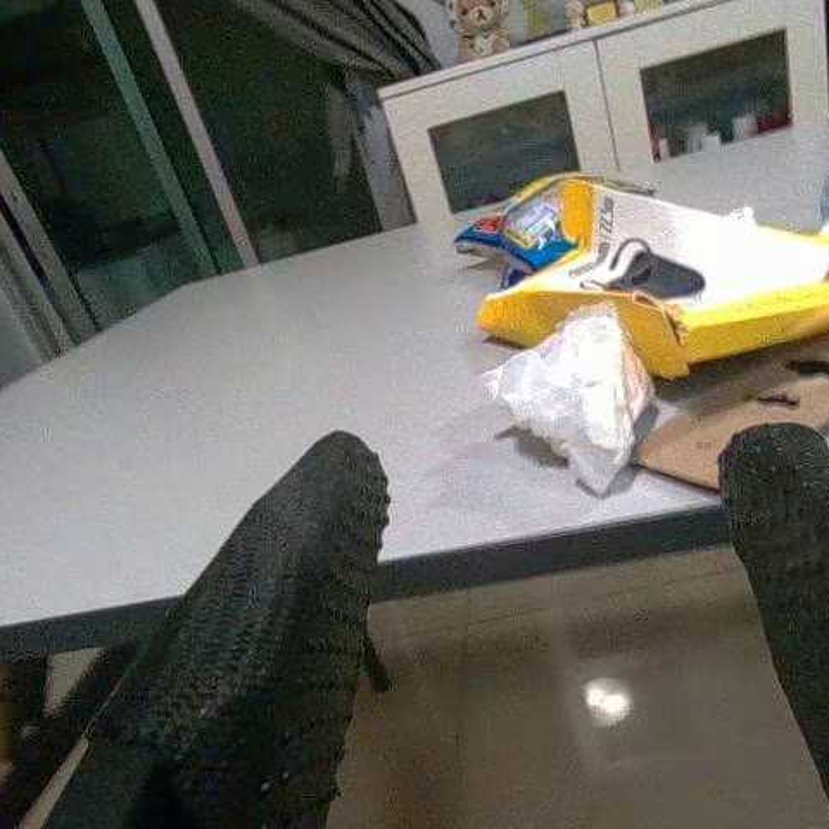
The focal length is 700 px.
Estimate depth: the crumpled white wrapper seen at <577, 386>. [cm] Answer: about 25.1 cm
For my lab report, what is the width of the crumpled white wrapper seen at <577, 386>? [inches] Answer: about 1.8 in
